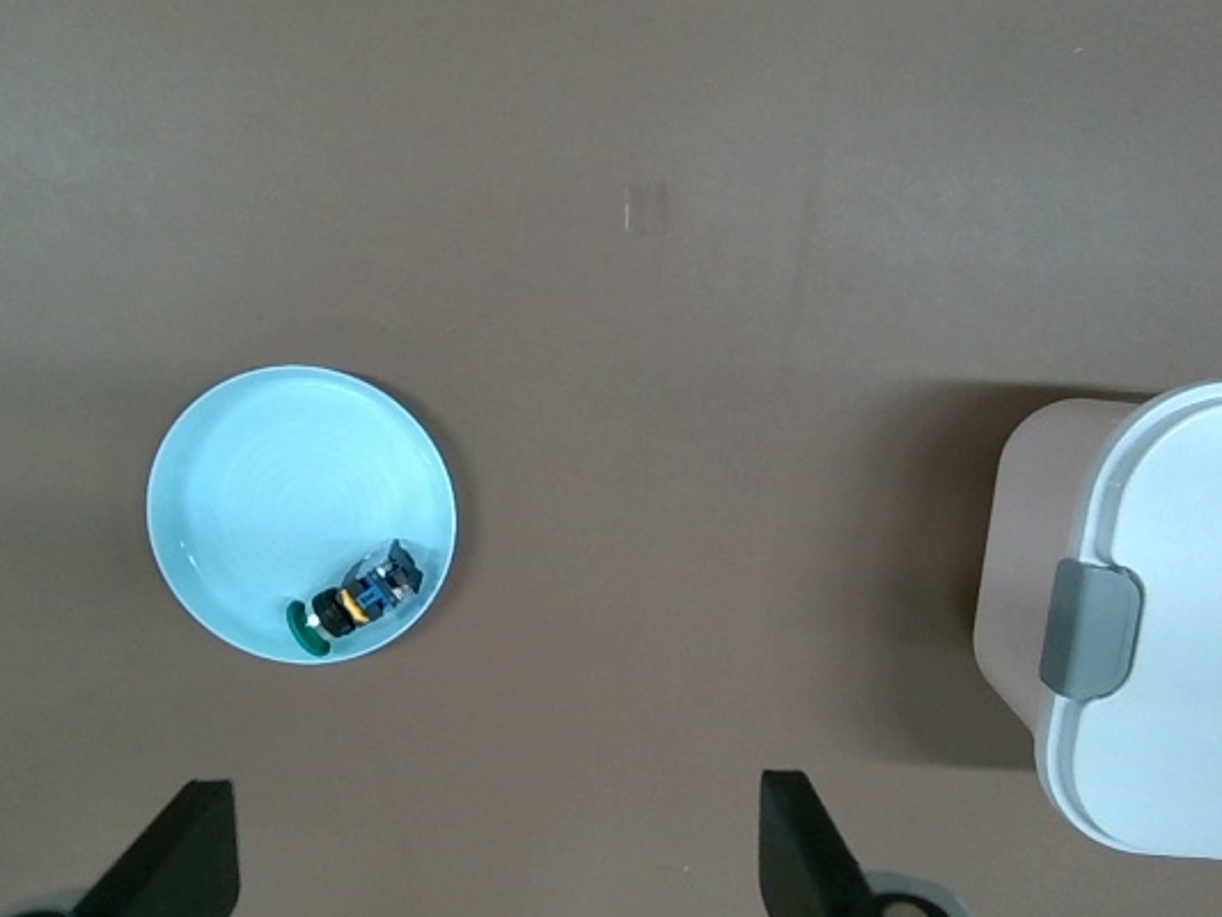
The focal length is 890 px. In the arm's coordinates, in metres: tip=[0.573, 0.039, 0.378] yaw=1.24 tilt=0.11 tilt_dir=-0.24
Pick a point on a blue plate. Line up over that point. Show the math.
Blue plate: pixel (255, 494)
Spot straight below the gripper: (536, 435)
Gap right in the picture ≈ -0.174 m
Gap up in the picture ≈ -0.033 m
Picture right, in the arm's axes = (cos(yaw), sin(yaw)) = (cos(1.24), sin(1.24)) = (0.325, 0.946)
Picture up, in the arm's axes = (-sin(yaw), cos(yaw)) = (-0.946, 0.325)
Move = gap right × picture right + gap up × picture up = -0.174 × (0.325, 0.946) + (-0.033) × (-0.946, 0.325) = (-0.025, -0.175) m
Target = tip + move = (0.573, 0.039) + (-0.025, -0.175) = (0.548, -0.136) m
Length of the move = √((-0.025)² + (-0.175)²) = 0.177 m
Lined up before the move (within 0.02 m)? 0.177 ≥ 0.02, so no
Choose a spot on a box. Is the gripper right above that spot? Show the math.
Box: pixel (1193, 631)
Spot straight below the gripper: (536, 435)
Gap right in the picture ≈ 0.301 m
Gap up in the picture ≈ -0.069 m
Picture right, in the arm's axes = (cos(yaw), sin(yaw)) = (cos(1.24), sin(1.24)) = (0.325, 0.946)
Picture up, in the arm's axes = (-sin(yaw), cos(yaw)) = (-0.946, 0.325)
Move = gap right × picture right + gap up × picture up = 0.301 × (0.325, 0.946) + (-0.069) × (-0.946, 0.325) = (0.163, 0.262) m
Target = tip + move = (0.573, 0.039) + (0.163, 0.262) = (0.736, 0.301) m
Length of the move = √(0.163² + 0.262²) = 0.309 m
Lined up (within 0.02 m)? 0.309 ≥ 0.02, so no
